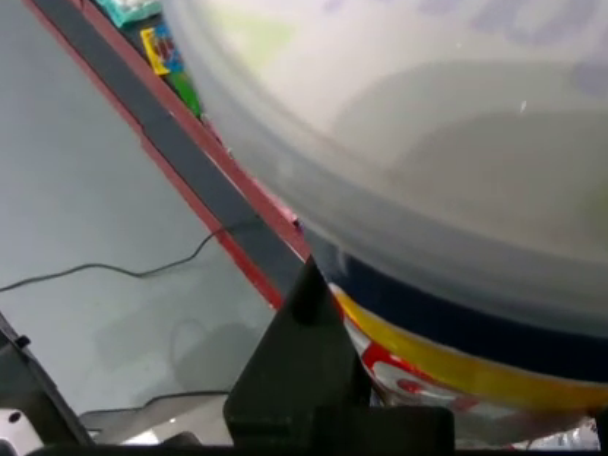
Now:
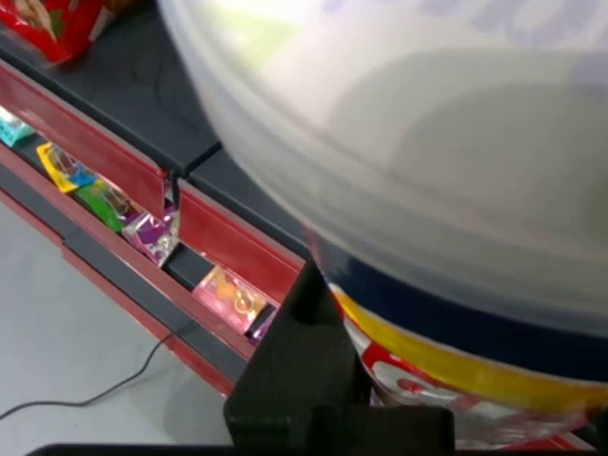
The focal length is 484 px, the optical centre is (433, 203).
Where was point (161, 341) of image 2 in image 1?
[213, 233]
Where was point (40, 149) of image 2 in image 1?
[143, 33]
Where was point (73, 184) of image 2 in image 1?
[166, 69]
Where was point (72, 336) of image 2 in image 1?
[139, 216]
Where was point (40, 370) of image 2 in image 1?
[109, 238]
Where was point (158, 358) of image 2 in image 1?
[209, 249]
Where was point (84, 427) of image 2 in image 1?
[138, 294]
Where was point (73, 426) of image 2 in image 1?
[130, 291]
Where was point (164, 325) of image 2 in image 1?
[219, 219]
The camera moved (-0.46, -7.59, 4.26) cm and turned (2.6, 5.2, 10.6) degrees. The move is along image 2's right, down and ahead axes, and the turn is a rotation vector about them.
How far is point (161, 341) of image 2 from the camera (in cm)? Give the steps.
Match in image 1: (213, 233)
Lens distortion: small
With the camera's turn undone = (213, 233) rotated by (-2.6, -5.2, -10.6) degrees = (168, 303)
Disparity in y = 303 - 341 = -38 px
Pixels from centre = 303 - 203 = 100 px
Depth = (focal length × move down - pixels from centre × move ahead) / disparity = (484 × (-7.59) - 100 × 4.26) / (-38) = (-3673.56 - 426) / (-38) = -4099.56 / (-38) = 107.9 cm
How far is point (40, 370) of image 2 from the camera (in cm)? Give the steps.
Match in image 1: (109, 238)
Lens distortion: small
With the camera's turn undone = (109, 238) rotated by (-2.6, -5.2, -10.6) degrees = (54, 331)
Disparity in y = 331 - 370 = -39 px
Pixels from centre = 331 - 203 = 128 px
Depth = (focal length × move down - pixels from centre × move ahead) / disparity = (484 × (-7.59) - 128 × 4.26) / (-39) = (-3673.56 - 545.28) / (-39) = -4218.84 / (-39) = 108.2 cm
